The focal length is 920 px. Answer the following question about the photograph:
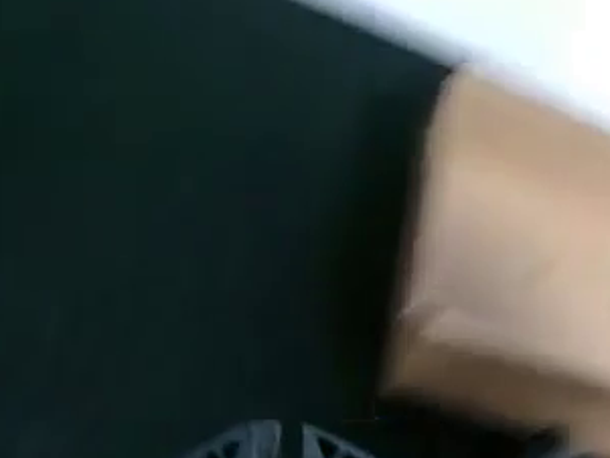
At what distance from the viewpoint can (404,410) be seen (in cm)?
31.0

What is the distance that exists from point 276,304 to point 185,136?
3.14 inches

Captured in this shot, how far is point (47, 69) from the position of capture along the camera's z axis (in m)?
0.36

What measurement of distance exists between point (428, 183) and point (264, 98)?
7.8 cm

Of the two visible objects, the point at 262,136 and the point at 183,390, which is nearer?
the point at 183,390

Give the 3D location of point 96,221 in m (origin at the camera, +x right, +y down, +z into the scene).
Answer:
(-0.070, -0.002, 0.317)

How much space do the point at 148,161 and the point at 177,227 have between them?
31 mm

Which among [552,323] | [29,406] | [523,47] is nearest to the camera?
[29,406]

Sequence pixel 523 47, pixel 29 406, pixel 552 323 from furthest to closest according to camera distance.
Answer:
1. pixel 523 47
2. pixel 552 323
3. pixel 29 406

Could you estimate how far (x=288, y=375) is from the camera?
302 mm

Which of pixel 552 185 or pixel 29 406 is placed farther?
pixel 552 185

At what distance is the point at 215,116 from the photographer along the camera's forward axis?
1.215 ft

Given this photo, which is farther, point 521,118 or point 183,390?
point 521,118

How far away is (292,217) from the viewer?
348 millimetres

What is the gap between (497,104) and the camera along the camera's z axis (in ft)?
1.30

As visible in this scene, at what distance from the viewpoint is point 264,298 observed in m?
0.32

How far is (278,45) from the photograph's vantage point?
41.7cm

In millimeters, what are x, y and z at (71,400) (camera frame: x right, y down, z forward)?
(-69, 51, 274)

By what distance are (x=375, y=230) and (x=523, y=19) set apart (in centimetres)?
15.5

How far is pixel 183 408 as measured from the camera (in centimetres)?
28.3

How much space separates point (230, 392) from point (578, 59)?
268 mm

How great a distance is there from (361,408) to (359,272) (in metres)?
0.06

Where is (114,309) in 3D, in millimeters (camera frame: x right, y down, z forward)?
(-61, 26, 299)
